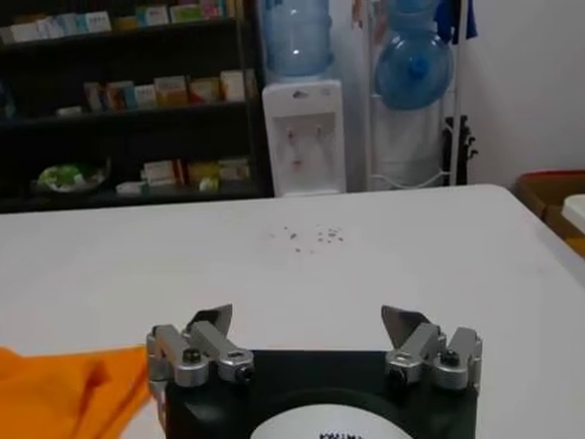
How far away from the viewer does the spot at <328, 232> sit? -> I'd say 565 mm.
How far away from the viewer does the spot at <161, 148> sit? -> I'd say 1932 mm.
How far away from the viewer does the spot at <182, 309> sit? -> I'd say 432 mm.
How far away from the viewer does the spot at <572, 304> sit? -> I'd say 373 mm.
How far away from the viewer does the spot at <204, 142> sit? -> I'd say 1899 mm.
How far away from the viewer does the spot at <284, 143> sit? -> I'd say 1522 mm.
